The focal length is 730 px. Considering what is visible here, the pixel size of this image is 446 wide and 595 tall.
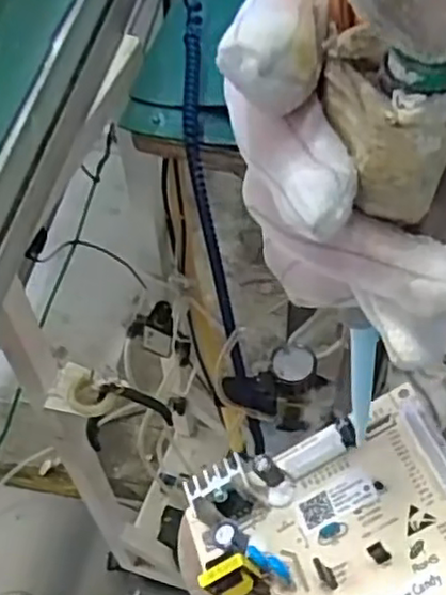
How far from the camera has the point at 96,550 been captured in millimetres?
1090

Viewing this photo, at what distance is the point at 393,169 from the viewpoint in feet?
0.537

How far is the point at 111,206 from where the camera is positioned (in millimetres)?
803

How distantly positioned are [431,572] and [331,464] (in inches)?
2.24

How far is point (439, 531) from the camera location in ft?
0.744

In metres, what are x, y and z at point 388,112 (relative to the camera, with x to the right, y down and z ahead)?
(0.033, -0.035, 0.156)

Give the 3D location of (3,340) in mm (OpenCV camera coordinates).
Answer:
(-171, 38, 593)

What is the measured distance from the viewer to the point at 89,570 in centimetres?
106.3

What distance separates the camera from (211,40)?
608 millimetres

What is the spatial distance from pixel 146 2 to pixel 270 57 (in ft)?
1.950

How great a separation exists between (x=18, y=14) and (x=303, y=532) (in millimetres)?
451

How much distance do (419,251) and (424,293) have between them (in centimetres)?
1.0

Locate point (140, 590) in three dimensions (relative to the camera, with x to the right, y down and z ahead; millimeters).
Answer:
(-127, 443, 1055)

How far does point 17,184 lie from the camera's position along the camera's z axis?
497 mm

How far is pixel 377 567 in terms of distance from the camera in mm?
228

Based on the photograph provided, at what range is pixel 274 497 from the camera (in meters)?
0.262
